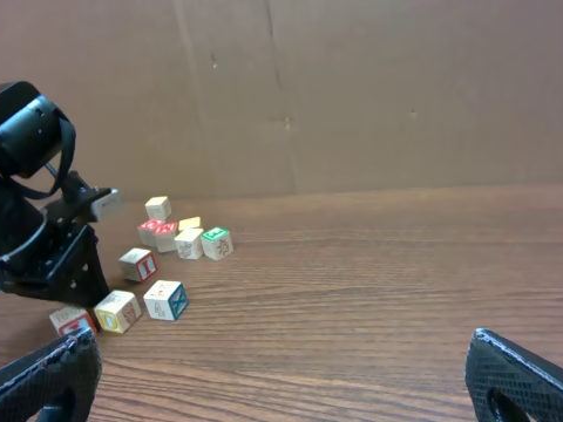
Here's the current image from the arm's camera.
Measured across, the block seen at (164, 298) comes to 43 millimetres.
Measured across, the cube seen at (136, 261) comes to 41 millimetres.
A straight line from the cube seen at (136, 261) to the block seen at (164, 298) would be 101 millimetres long.
